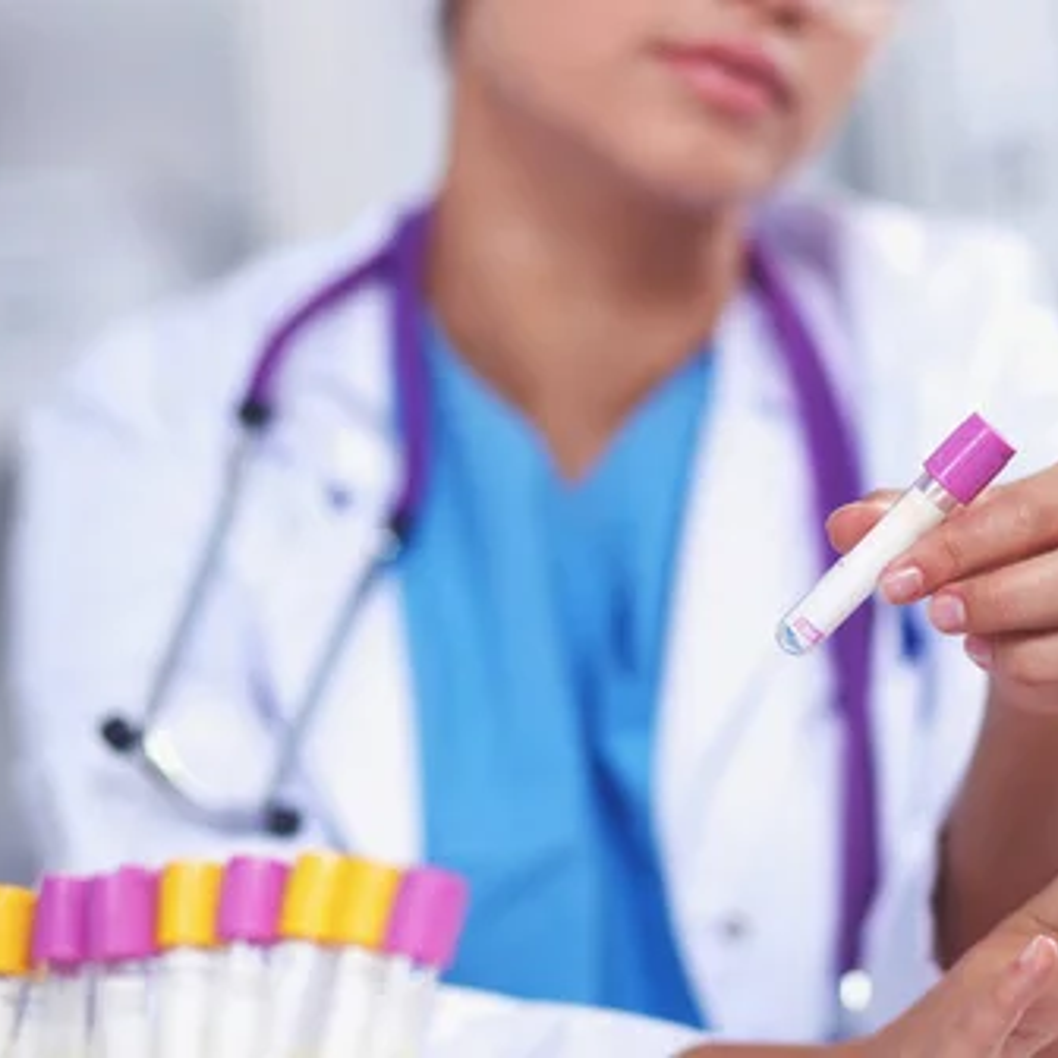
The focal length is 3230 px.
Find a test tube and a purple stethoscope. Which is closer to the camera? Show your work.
Test tube: pixel (898, 533), depth ≈ 83.9 cm
Purple stethoscope: pixel (398, 527), depth ≈ 125.6 cm
Compare the depths: 83.9 < 125.6
Closer: test tube
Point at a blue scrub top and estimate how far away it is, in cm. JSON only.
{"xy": [552, 688], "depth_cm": 122.9}
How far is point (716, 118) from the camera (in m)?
1.230
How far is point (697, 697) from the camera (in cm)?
121.3
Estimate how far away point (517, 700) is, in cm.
122.8
